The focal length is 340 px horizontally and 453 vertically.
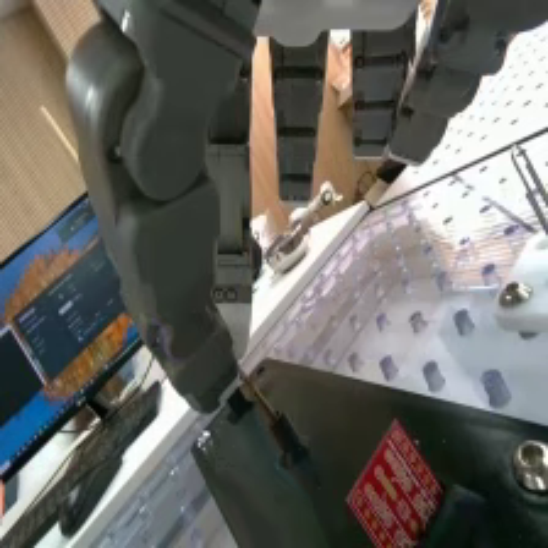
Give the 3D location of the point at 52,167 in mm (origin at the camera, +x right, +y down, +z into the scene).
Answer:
(-1598, -563, 2360)

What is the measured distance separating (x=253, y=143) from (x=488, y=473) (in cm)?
282.9

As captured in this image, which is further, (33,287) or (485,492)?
(33,287)

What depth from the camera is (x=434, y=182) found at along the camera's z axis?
296mm

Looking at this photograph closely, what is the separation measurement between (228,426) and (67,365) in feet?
2.528

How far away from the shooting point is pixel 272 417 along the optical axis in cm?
13.7

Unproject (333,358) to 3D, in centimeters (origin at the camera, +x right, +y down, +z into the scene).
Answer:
(3.3, 3.7, 19.4)

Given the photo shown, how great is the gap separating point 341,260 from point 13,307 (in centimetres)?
84.0

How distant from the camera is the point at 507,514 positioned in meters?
0.072

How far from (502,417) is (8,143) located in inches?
116.67

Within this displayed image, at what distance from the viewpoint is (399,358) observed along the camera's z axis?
15.1cm

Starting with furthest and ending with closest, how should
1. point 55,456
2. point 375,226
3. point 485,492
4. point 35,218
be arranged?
point 35,218 > point 55,456 > point 375,226 > point 485,492

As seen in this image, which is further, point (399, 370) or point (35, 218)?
point (35, 218)

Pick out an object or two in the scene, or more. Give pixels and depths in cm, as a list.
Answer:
- red label (395,490): 7.8 cm
- dark plate (336,422): 13.4 cm

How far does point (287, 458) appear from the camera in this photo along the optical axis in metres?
0.137

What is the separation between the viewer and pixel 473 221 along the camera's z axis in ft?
0.635

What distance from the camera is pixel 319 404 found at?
5.97 inches

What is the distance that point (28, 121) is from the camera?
7.603 feet
